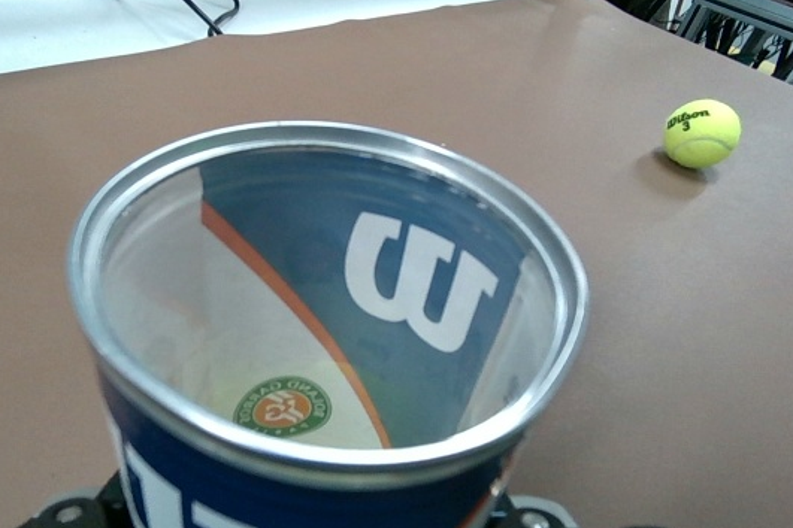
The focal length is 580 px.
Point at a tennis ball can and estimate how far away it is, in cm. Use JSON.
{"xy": [332, 315], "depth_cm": 16.1}
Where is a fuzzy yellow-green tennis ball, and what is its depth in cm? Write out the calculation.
Location: (702, 132)
Edge pixels: (702, 100), (702, 167)
Apparent span = 167 - 100 = 67 px
Physical span ≈ 6.7 cm
Depth = focal length × physical span / apparent span = 580 × 6.7 / 67 = 58.0 cm
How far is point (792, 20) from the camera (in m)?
1.328
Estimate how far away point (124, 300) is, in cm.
12.1
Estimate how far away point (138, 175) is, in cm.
12.2
